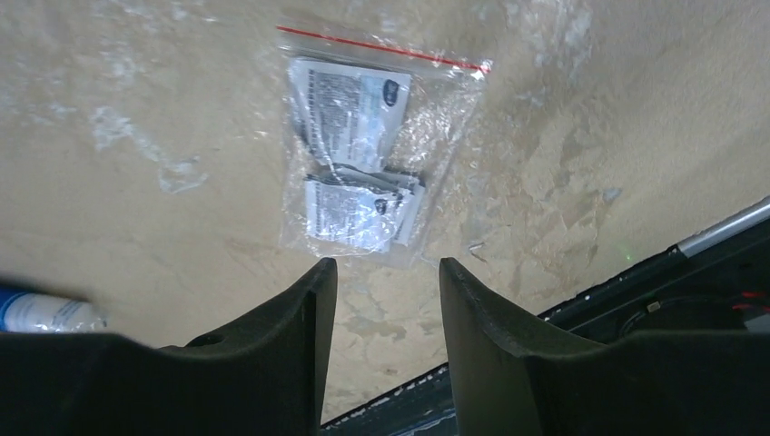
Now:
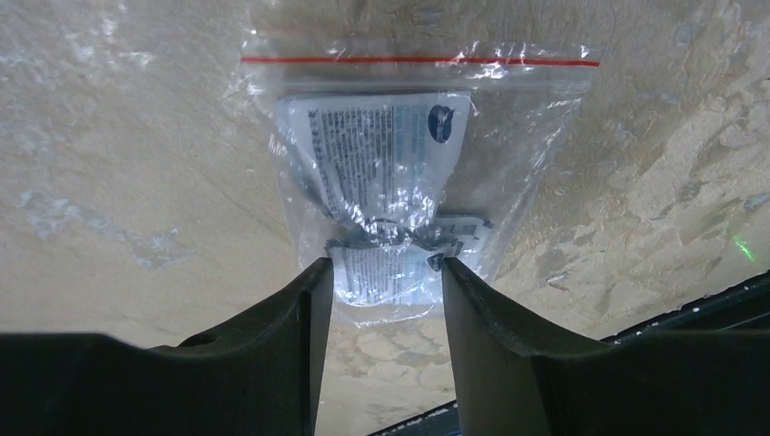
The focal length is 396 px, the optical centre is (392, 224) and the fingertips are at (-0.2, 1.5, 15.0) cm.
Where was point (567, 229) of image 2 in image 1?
[481, 200]
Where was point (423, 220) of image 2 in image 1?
[375, 168]
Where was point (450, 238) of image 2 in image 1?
[393, 188]
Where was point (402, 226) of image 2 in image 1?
[360, 173]
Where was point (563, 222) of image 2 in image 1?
[478, 193]
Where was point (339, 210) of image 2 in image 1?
[318, 148]
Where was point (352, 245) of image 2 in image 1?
[324, 181]
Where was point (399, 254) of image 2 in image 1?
[355, 195]
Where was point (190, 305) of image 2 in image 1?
[188, 234]
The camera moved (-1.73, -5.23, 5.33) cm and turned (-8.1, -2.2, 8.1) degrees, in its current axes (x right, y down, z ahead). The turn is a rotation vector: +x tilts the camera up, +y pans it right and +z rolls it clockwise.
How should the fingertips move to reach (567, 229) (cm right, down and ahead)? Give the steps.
In image 1: (481, 200)
Lens distortion: small
With the camera's turn undone = (481, 200) rotated by (8.1, 2.2, -8.1) degrees = (491, 129)
Disparity in y = 129 - 229 = -100 px
Pixels from centre = 129 - 224 = -95 px
Depth = (focal length × move down - pixels from centre × move ahead) / disparity = (396 × (-5.23) - (-95) × 5.33) / (-100) = (-2071.08 - (-506.35)) / (-100) = -1564.73 / (-100) = 15.6 cm
Right of the camera = (x - centre x) × depth / focal length = (567 - 392) × 15.6 / 396 = 6.9 cm
Down from the camera = (y - centre y) × depth / focal length = (229 - 224) × 15.6 / 396 = 0.2 cm
Offset = (right, down, depth) - fingertips = (6.9, 0.2, 15.6) - (-0.2, 1.5, 15.0) = (7.1, -1.3, 0.6) cm
Between the fingers? no
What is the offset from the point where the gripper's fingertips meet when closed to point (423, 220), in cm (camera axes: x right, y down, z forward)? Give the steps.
In image 1: (375, 168)
Lens distortion: small
With the camera's turn undone = (375, 168) rotated by (8.1, 2.2, -8.1) degrees = (378, 112)
Disparity in y = 112 - 220 = -108 px
Pixels from centre = 112 - 224 = -112 px
Depth = (focal length × move down - pixels from centre × move ahead) / disparity = (396 × (-5.23) - (-112) × 5.33) / (-108) = (-2071.08 - (-596.96)) / (-108) = -1474.12 / (-108) = 13.6 cm
Right of the camera = (x - centre x) × depth / focal length = (423 - 392) × 13.6 / 396 = 1.1 cm
Down from the camera = (y - centre y) × depth / focal length = (220 - 224) × 13.6 / 396 = -0.1 cm
Offset = (right, down, depth) - fingertips = (1.1, -0.1, 13.6) - (-0.2, 1.5, 15.0) = (1.3, -1.6, -1.4) cm
Between the fingers? no
